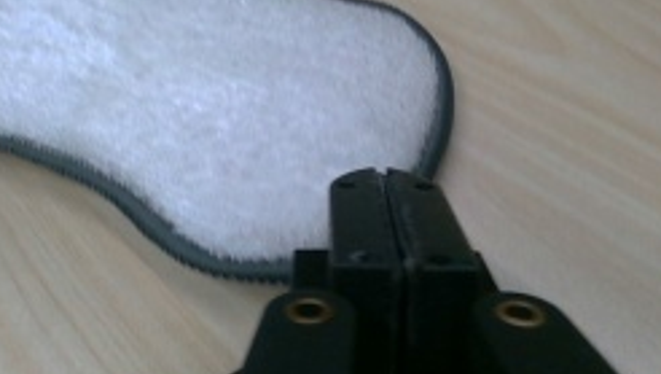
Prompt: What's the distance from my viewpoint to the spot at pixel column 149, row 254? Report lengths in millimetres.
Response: 155 millimetres.

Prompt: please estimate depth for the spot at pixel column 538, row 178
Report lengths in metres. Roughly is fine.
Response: 0.16 metres.

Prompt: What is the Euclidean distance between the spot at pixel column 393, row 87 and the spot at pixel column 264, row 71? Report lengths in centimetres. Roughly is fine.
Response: 4 centimetres.

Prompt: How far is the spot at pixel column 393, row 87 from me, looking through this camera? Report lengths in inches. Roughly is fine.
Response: 6 inches.

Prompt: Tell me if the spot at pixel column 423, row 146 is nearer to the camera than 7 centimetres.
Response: No.

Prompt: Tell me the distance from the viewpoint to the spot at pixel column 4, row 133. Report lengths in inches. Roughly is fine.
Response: 6 inches.

